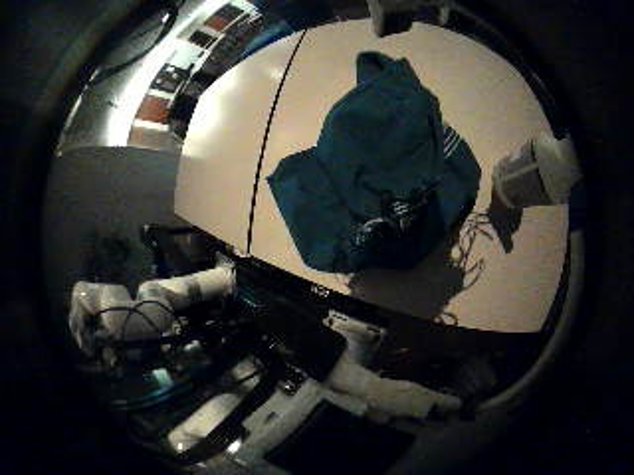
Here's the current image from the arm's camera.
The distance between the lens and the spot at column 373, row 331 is twenty-seven centimetres.
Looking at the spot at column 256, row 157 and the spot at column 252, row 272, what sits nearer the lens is the spot at column 256, row 157.
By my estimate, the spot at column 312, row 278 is twenty-nine centimetres from the camera.
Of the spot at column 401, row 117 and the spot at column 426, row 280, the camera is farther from the spot at column 426, row 280.
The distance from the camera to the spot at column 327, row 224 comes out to twenty-three centimetres.
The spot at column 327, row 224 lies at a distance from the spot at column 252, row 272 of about thirty-three centimetres.
